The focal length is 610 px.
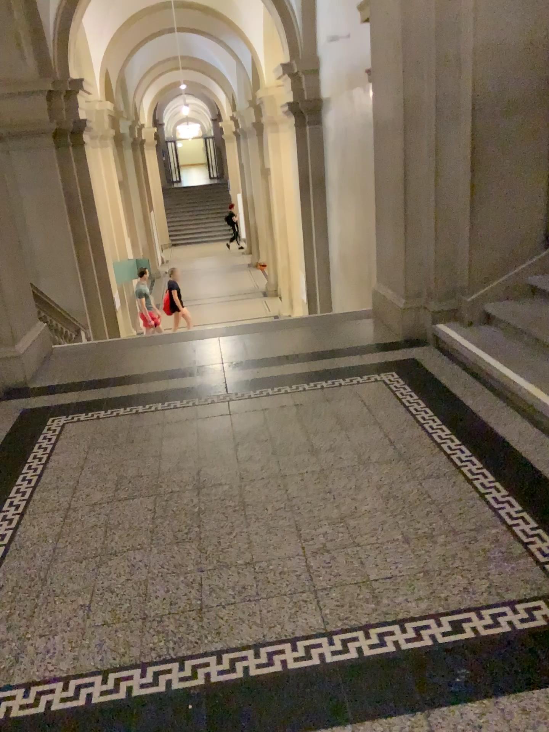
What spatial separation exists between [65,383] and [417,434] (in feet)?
8.45

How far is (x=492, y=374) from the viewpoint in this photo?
11.7 feet

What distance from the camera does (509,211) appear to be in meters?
4.14

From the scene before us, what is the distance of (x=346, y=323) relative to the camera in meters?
4.76

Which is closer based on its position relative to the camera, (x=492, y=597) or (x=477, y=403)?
(x=492, y=597)

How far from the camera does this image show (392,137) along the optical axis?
4.52 m

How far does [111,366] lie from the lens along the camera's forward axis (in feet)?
15.3

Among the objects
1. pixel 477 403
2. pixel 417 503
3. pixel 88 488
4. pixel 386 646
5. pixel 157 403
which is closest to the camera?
pixel 386 646

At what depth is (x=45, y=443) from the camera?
3.50 meters

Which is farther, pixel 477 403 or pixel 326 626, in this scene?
pixel 477 403

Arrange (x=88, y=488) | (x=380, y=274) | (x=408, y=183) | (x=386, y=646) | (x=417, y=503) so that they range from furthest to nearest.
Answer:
(x=380, y=274) > (x=408, y=183) > (x=88, y=488) > (x=417, y=503) > (x=386, y=646)

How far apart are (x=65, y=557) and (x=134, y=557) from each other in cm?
29

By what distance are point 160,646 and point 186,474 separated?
1110 millimetres

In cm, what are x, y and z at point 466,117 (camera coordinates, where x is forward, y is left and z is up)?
(395, -125, 156)

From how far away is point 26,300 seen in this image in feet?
15.6

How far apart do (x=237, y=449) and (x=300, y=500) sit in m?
0.63

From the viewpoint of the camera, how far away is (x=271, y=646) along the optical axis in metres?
1.93

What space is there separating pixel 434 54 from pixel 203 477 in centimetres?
310

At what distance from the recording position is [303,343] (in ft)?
15.1

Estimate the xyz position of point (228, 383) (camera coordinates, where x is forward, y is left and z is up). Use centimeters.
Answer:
(414, 30, -17)

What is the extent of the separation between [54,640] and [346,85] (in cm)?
447

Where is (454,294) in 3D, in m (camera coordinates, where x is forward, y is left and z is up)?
(4.45, -1.33, 0.46)

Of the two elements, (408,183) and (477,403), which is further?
(408,183)
